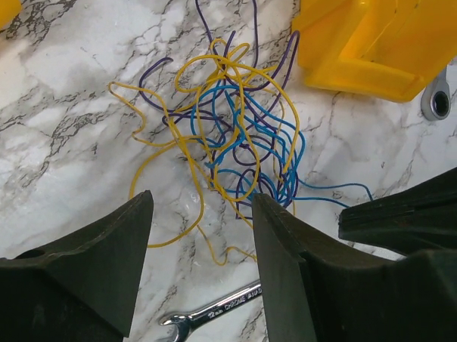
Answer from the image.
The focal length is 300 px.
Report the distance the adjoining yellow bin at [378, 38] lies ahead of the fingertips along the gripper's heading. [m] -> About 0.201 m.
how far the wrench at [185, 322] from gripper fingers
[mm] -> I'd put it at 123 mm.
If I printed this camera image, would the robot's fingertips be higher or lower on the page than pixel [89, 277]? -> The robot's fingertips are higher in the camera image.
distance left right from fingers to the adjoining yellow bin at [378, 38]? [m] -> Roughly 0.167 m to the right.
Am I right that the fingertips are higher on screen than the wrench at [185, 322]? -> Yes.
